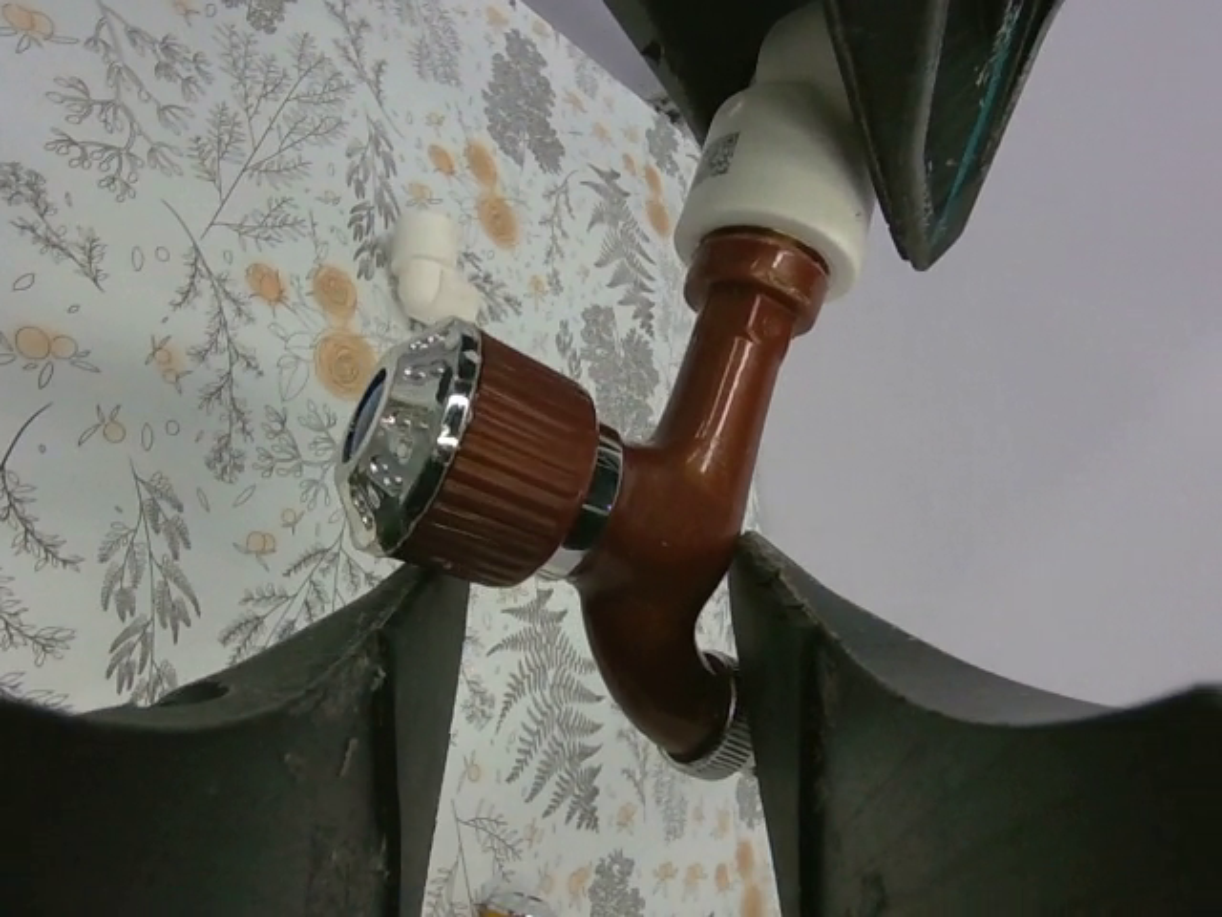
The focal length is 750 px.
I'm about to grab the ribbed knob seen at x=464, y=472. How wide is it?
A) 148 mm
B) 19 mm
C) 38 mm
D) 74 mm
C
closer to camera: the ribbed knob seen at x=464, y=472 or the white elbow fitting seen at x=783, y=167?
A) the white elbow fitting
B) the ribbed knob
B
